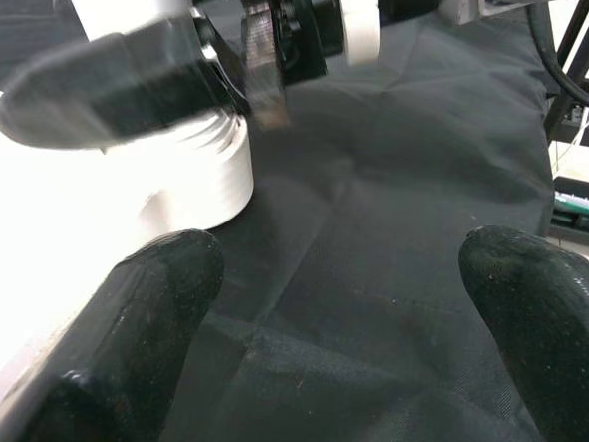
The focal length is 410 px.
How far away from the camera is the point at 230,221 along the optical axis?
0.178 m

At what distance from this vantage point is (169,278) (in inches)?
2.82

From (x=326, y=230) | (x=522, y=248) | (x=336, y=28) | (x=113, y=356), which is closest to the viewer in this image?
(x=113, y=356)

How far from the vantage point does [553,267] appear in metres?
0.070

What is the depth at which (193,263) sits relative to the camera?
7.0 cm

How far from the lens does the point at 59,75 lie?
0.093 metres

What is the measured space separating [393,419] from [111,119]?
112mm

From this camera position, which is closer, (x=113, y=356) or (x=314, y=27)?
(x=113, y=356)

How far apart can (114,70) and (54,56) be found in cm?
1.6

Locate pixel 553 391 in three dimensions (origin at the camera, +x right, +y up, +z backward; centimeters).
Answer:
(4.3, -2.8, -6.6)

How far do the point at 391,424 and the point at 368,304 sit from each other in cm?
4.2

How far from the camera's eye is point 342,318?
144 millimetres

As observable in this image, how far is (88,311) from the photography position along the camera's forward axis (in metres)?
0.065

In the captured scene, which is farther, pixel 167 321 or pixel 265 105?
pixel 265 105

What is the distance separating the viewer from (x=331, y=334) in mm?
140

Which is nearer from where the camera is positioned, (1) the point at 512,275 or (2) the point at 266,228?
(1) the point at 512,275

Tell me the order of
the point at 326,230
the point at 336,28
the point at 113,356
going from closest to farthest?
the point at 113,356
the point at 336,28
the point at 326,230

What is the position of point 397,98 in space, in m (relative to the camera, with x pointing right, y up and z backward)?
(0.063, 0.075, -0.245)

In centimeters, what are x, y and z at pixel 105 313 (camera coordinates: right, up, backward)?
(-2.8, -1.4, -6.1)

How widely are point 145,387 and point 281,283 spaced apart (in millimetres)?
97

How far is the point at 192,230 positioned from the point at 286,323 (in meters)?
0.066

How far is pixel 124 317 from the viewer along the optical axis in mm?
61

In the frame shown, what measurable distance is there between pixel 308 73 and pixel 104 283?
0.087m
